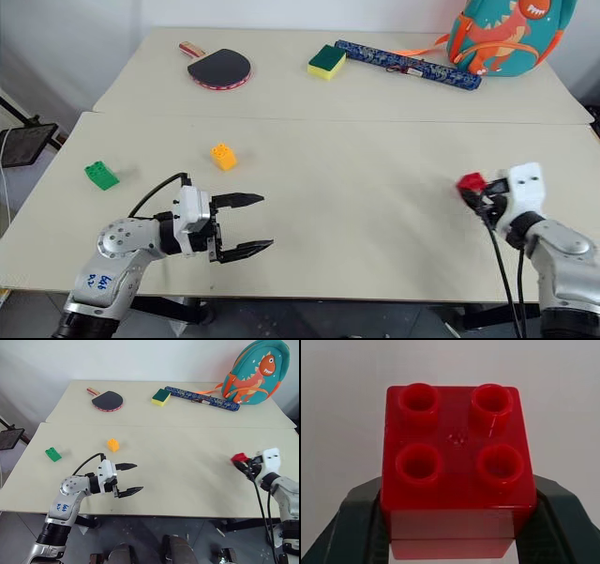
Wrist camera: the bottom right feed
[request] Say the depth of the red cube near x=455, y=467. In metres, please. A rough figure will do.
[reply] The depth is 0.08 m.
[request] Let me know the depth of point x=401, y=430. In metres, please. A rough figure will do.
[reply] 0.08 m, roughly.
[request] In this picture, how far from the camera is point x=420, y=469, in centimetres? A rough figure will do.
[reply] It's about 8 cm away.
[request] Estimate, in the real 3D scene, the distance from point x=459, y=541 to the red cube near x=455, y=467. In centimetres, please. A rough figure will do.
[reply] The distance is about 2 cm.
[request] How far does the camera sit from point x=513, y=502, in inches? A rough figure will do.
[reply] 3 in.
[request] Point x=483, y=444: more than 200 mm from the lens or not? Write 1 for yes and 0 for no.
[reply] 0
